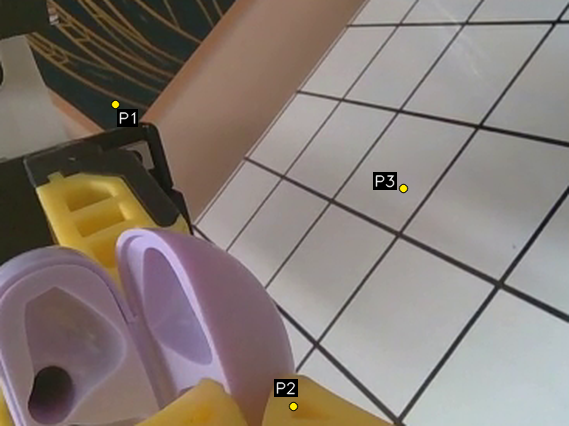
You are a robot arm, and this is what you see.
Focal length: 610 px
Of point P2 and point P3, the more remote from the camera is point P3.
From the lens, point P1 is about 27.9 inches away.
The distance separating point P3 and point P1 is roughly 15.1 inches.
